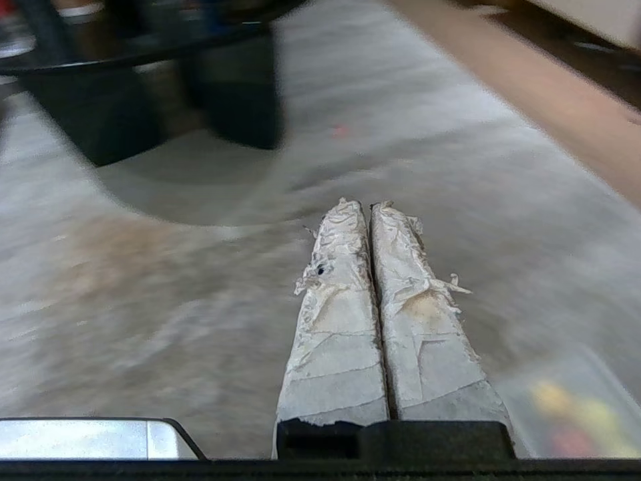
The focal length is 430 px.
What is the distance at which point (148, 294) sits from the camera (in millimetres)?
902

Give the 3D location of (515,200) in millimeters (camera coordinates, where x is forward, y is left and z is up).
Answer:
(986, -453, 94)

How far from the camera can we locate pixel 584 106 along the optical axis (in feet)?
4.016

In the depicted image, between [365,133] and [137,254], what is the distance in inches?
26.78

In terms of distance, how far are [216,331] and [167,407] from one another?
0.517ft

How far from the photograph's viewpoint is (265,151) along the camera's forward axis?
1.199 metres

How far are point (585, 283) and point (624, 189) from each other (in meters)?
0.334

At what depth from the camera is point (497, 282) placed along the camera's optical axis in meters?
0.836

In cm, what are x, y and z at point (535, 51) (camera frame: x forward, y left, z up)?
(146.8, -75.0, 65.9)

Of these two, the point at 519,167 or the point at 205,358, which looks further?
the point at 519,167

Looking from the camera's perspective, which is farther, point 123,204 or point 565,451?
point 123,204

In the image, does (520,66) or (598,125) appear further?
(520,66)

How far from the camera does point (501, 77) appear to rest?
1376 millimetres

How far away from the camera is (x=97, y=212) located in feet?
3.585

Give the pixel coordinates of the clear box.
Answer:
(571, 375)

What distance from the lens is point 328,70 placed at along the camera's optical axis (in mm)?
1489

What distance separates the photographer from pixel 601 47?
4.665ft

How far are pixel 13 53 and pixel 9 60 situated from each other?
1.3 cm
